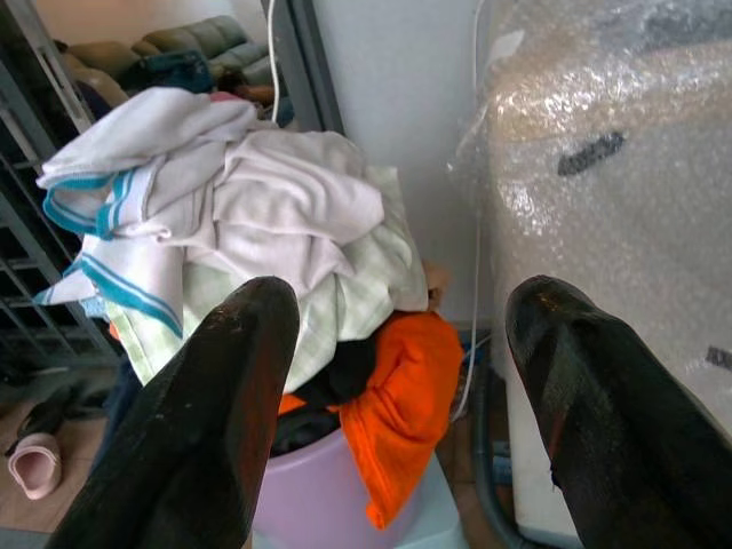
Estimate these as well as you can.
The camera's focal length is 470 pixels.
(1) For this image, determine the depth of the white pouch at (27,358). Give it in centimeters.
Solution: I can't answer that: there isn't a white pouch in the photo.
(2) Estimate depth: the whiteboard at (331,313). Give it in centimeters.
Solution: I can't spot any whiteboard.
